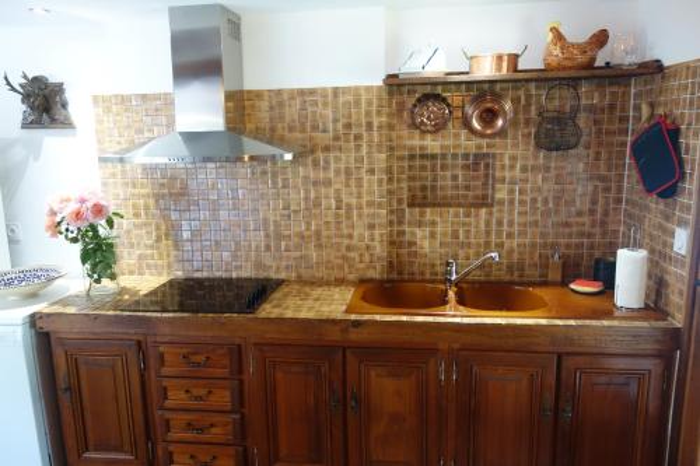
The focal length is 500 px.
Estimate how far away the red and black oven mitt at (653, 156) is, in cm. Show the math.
Endpoints: (659, 115), (667, 198)
Actual size ≈ 33.4 cm
Size in the image = √((667 − 659)² + (198 − 115)²) = 83 px
Depth = focal length × actual size ÷ size in the image = 500 × 33.4 ÷ 83 = 201.2 cm
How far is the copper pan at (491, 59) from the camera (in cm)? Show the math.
Endpoints: (462, 52), (528, 47)
Actual size ≈ 29.2 cm
Size in the image = √((528 − 462)² + (52 − 47)²) = 66 px
Depth = focal length × actual size ÷ size in the image = 500 × 29.2 ÷ 66 = 221.2 cm
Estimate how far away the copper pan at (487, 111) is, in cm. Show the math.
Endpoints: (463, 113), (511, 113)
Actual size ≈ 23.4 cm
Size in the image = 511 − 463 = 48 px
Depth = focal length × actual size ÷ size in the image = 500 × 23.4 ÷ 48 = 243.8 cm
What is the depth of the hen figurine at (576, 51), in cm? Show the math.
Endpoints: (546, 43), (608, 42)
Actual size ≈ 26.7 cm
Size in the image = √((608 − 546)² + (43 − 42)²) = 62 px
Depth = focal length × actual size ÷ size in the image = 500 × 26.7 ÷ 62 = 215.3 cm
